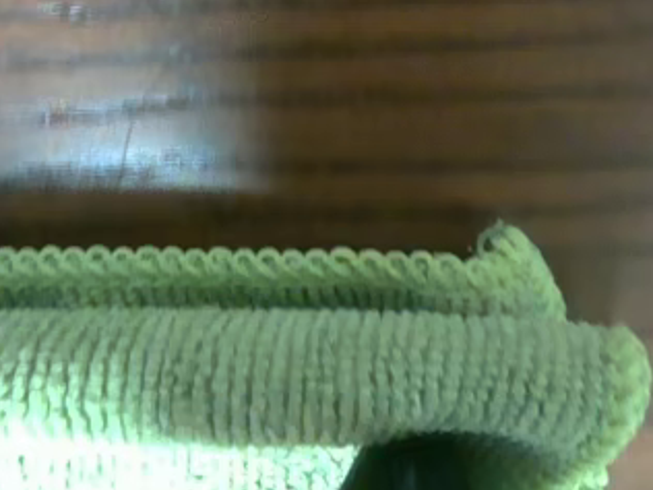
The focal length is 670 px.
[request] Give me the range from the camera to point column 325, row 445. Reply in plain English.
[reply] The distance from the camera to point column 325, row 445 is 79 millimeters.
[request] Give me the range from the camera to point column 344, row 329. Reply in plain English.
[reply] The distance from the camera to point column 344, row 329 is 78 millimeters.
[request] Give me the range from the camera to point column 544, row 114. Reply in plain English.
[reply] The distance from the camera to point column 544, row 114 is 75 millimeters.
